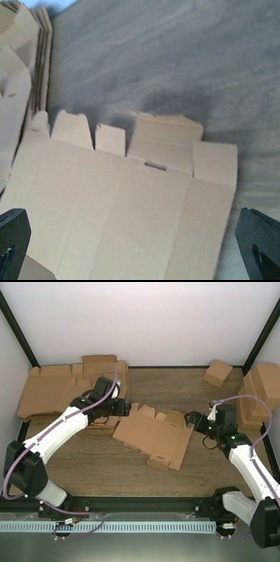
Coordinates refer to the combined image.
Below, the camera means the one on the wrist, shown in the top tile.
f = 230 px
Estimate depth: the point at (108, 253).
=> I'd say 268 mm.
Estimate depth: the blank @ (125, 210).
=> I'd say 273 mm.
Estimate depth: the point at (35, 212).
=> I'd say 332 mm.
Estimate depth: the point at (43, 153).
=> I'd say 351 mm.
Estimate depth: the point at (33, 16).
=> I'd say 455 mm.
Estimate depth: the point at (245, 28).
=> I'd say 256 mm.
